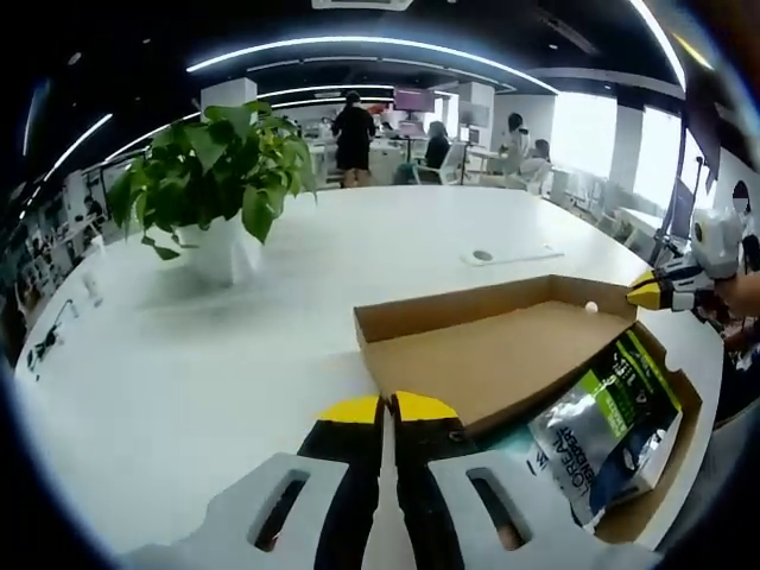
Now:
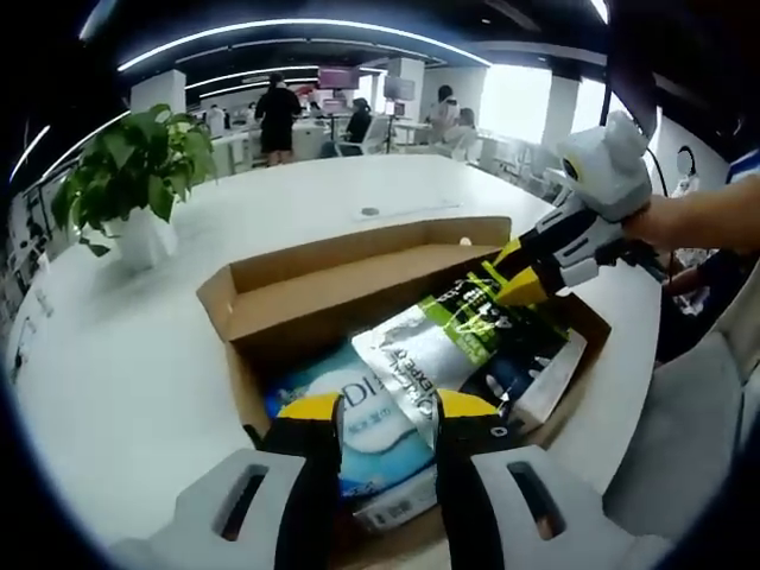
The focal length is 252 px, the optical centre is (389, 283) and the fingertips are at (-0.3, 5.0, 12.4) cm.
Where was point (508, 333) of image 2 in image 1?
[643, 407]
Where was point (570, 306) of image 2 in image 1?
[679, 381]
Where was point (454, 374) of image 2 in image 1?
[602, 449]
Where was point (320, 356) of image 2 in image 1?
[493, 437]
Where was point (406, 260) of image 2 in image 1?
[541, 323]
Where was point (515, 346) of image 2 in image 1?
[645, 419]
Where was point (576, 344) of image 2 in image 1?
[678, 416]
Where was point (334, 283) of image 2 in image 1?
[478, 342]
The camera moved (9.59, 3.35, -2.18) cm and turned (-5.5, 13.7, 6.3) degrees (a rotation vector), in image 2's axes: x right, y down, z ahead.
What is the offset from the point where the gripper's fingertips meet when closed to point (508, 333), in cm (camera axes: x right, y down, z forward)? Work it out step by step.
Same point in image 1: (643, 407)
Lens distortion: too large to triangulate
Depth by eye ≈ 19.0 cm
Right of the camera ≈ 10.0 cm
Down from the camera ≈ 4.2 cm
Offset = (right, down, depth) − fingertips = (10.0, 4.2, 19.0) − (-0.3, 5.0, 12.4) = (10.3, -0.8, 6.6) cm
Between the fingers? no
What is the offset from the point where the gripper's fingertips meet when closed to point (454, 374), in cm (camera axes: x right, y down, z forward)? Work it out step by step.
Same point in image 1: (602, 449)
Lens distortion: too large to triangulate
Depth by eye ≈ 17.3 cm
Right of the camera ≈ 4.8 cm
Down from the camera ≈ 6.8 cm
Offset = (right, down, depth) − fingertips = (4.8, 6.8, 17.3) − (-0.3, 5.0, 12.4) = (5.1, 1.8, 4.9) cm
Between the fingers? no
